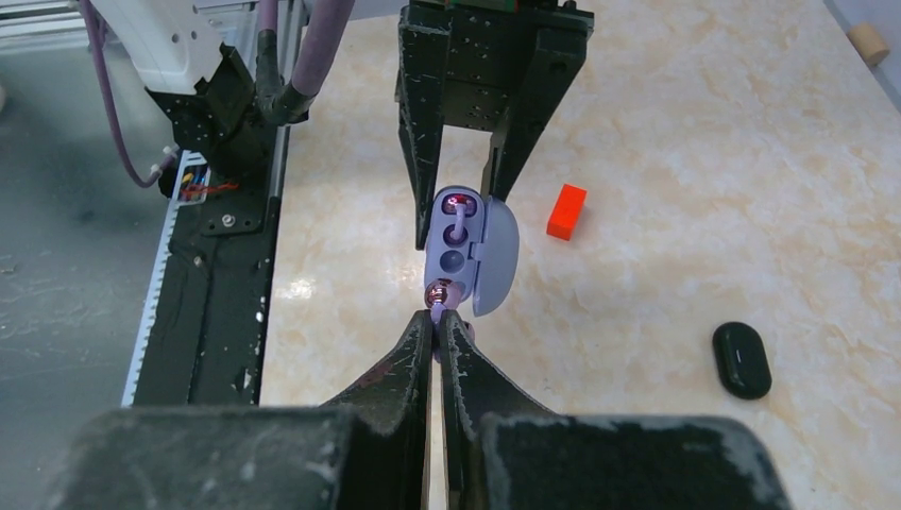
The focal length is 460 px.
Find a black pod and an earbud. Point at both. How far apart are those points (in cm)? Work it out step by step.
Black pod: pixel (741, 360), depth ~ 38.4 cm
Earbud: pixel (436, 294), depth ~ 15.5 cm
Offset across the image ~ 26.1 cm
Depth offset = 38.4 - 15.5 = 22.9 cm
Straight-line distance = sqrt(offset across the image**2 + depth offset**2) = sqrt(26.1**2 + 22.9**2) = 34.7 cm
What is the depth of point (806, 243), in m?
0.449
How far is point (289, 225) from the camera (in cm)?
50.8
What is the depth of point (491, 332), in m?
0.436
